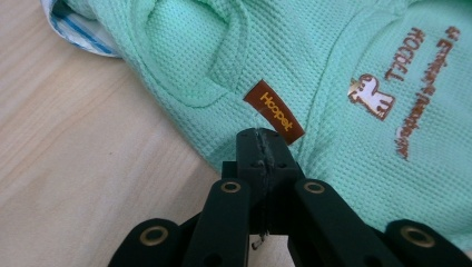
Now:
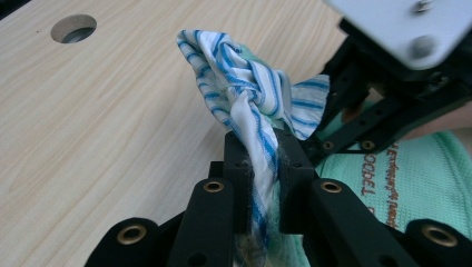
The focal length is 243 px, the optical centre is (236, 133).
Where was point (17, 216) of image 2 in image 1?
out of view
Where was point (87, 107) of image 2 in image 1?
out of view
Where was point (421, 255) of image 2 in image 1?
on the gripper
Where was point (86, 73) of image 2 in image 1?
out of view
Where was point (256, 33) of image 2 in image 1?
out of view
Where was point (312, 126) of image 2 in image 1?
moved
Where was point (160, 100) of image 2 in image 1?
out of view
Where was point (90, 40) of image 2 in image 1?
out of view
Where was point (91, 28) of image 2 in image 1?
out of view
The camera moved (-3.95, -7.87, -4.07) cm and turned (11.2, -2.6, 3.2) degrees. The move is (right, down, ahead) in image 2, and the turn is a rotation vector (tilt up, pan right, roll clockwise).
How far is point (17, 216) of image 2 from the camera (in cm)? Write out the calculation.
In image 1: out of view, so can't triangulate
Depth by eye: about 17.6 cm
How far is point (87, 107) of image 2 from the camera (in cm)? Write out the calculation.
In image 1: out of view, so can't triangulate
Depth by eye: about 22.4 cm
